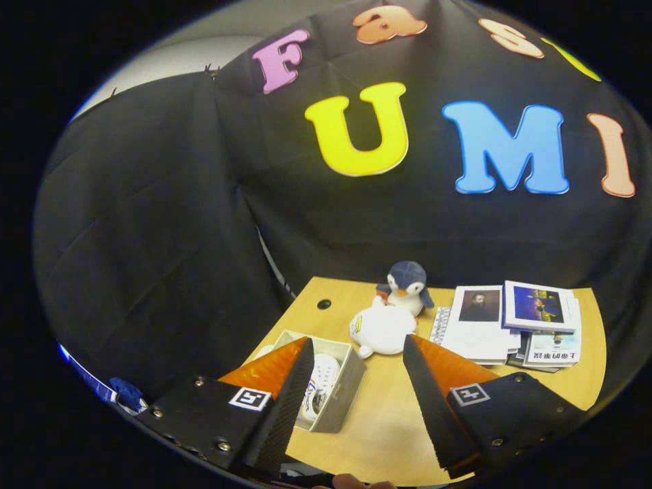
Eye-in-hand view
* **3D dist the white plush toy at pixel <384, 329> to the storage box at pixel <343, 388>:** 20 cm
* **shallower of the storage box at pixel <343, 388> and the white plush toy at pixel <384, 329>:** the storage box
* **depth of the spot at pixel <407, 101>:** 45 cm
* **Euclidean the spot at pixel <466, 266>–the spot at pixel <347, 345>:** 48 cm
* **d_depth(the spot at pixel <496, 266>, the spot at pixel <347, 345>):** 13 cm
* **farther from viewpoint the spot at pixel <256, 317> vs the spot at pixel <466, 266>:** the spot at pixel <256, 317>
